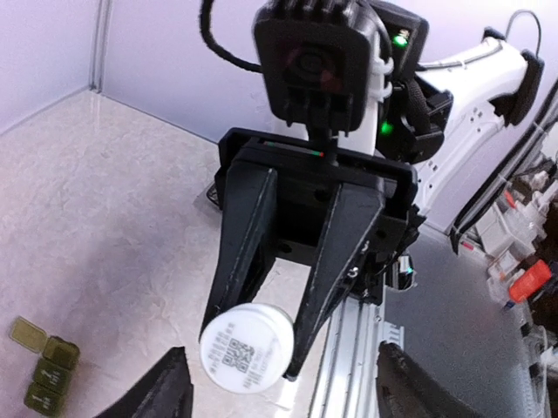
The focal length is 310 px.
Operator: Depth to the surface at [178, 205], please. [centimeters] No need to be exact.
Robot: About 48 centimeters.
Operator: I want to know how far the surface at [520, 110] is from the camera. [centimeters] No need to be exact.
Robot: Estimated at 30 centimeters.
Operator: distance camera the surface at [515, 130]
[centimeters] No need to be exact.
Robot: Maybe 51 centimeters.
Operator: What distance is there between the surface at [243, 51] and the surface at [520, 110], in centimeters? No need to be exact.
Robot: Best guess: 52 centimeters.
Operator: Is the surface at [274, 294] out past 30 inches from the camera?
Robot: no
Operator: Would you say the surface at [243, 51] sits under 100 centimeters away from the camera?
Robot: yes
